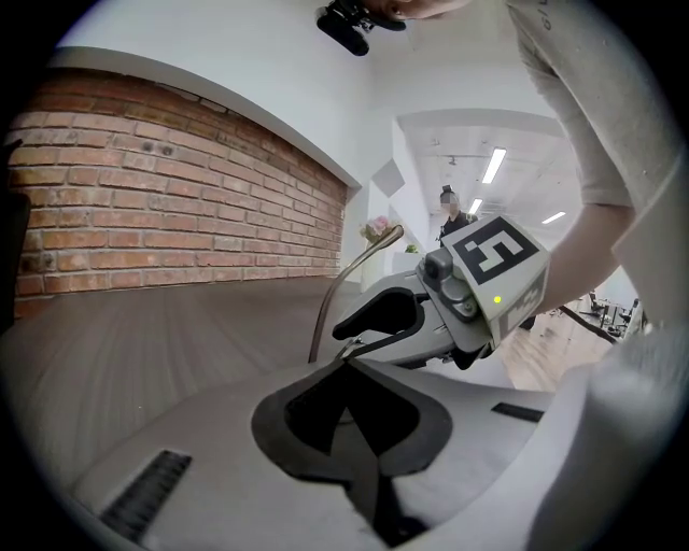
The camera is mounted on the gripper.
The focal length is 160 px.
How far from the point at x=325, y=251 is the point at x=439, y=296?
[A] 18.7 in
[B] 39.6 in
-> B
Work out which of the point at x=403, y=206 and the point at x=319, y=279 is closer to the camera.
[A] the point at x=403, y=206
[B] the point at x=319, y=279
-> B
Report the depth value at the point at x=254, y=184.
[A] 23.6 in
[B] 42.6 in
-> A
Depth reading at the point at x=349, y=144?
[A] 35.8 in
[B] 18.7 in
-> A
Order the point at x=439, y=296 and the point at x=325, y=251 by distance to the camera: which is closest?
[A] the point at x=439, y=296
[B] the point at x=325, y=251
-> A
how far is it the point at x=403, y=206 to the point at x=319, y=279
[A] 68.9 in
[B] 14.5 in
[C] 6.6 in
[D] 31.6 in
-> A
